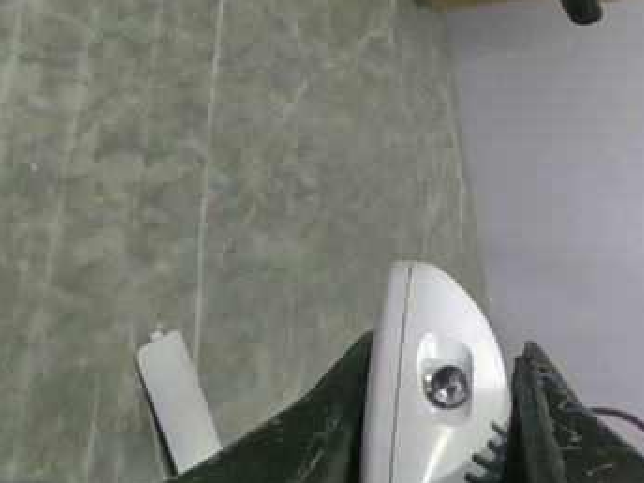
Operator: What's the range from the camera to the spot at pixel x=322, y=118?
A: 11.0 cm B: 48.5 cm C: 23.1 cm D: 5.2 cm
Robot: B
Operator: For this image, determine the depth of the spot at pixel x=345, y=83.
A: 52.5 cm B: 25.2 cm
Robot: A
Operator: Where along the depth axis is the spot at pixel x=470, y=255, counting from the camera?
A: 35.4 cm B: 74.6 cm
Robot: B
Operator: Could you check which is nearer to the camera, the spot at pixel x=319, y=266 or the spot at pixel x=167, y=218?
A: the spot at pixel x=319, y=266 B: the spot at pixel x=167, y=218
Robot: B
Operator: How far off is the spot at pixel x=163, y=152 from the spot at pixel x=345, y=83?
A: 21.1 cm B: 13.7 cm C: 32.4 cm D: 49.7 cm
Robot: A
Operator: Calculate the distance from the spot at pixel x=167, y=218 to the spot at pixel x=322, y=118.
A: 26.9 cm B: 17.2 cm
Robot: B
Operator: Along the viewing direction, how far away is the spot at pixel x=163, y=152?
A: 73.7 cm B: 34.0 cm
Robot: B
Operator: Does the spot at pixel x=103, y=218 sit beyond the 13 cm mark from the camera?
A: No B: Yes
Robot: B
